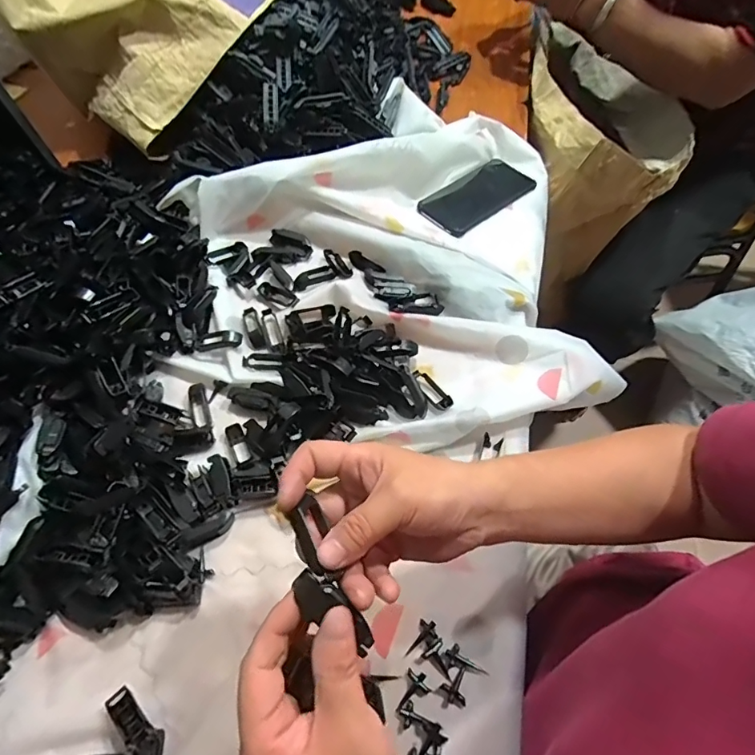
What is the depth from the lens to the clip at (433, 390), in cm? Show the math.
Opposite edges: (413, 372), (449, 408)
Actual size across the line of sight ≈ 5.2 cm
Size in the image = √((449 − 413)² + (408 − 372)²) = 51 px
Focal length ≈ 470 px
Distance = focal length × actual size ÷ size in the image = 470 × 5.2 ÷ 51 = 47.9 cm
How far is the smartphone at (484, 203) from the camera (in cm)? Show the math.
Opposite edges: (433, 223), (515, 169)
Actual size across the line of sight ≈ 13.1 cm
Size in the image = √((515 − 433)² + (223 − 169)²) = 98 px
Distance = focal length × actual size ÷ size in the image = 470 × 13.1 ÷ 98 = 62.8 cm
